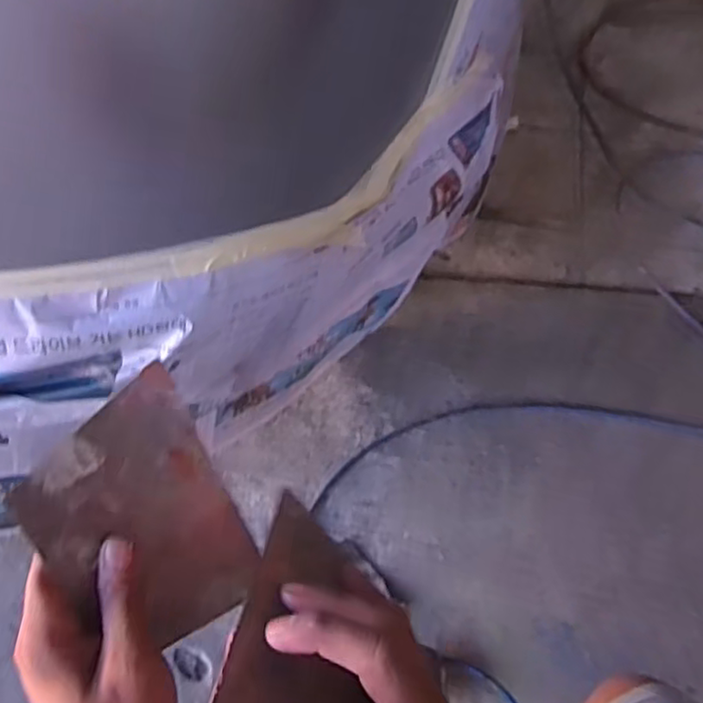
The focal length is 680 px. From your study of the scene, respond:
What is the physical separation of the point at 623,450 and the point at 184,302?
0.867 meters

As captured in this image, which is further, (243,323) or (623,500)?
(623,500)

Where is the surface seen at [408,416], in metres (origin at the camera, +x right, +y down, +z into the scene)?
(0.087, 0.105, 1.105)

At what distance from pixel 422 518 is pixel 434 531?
0.025 m

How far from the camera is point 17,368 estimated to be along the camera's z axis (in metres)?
0.456

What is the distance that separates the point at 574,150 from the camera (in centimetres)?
151.9

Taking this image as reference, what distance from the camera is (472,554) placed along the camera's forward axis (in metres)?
0.990

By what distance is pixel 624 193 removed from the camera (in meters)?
1.459

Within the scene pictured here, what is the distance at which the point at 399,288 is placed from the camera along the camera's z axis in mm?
1075

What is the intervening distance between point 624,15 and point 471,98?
54.49 inches

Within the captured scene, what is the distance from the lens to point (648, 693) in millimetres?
642

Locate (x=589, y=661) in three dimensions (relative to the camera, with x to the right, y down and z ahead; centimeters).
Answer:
(31.4, 41.6, 93.8)

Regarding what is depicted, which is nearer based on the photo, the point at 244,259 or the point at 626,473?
the point at 244,259

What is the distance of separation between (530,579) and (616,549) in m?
0.136

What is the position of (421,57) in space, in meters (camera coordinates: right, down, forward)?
(0.060, -0.265, 0.642)

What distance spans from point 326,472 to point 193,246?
2.060 ft

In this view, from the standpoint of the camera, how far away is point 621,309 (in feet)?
4.210

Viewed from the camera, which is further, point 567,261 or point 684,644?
point 567,261

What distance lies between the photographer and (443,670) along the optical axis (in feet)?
2.781

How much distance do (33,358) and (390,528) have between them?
662 mm

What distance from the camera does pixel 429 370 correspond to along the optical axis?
1166 mm

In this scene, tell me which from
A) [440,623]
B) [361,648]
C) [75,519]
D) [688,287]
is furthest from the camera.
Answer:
[688,287]

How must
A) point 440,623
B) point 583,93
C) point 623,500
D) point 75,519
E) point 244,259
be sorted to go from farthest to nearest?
point 583,93 > point 623,500 > point 440,623 > point 244,259 > point 75,519
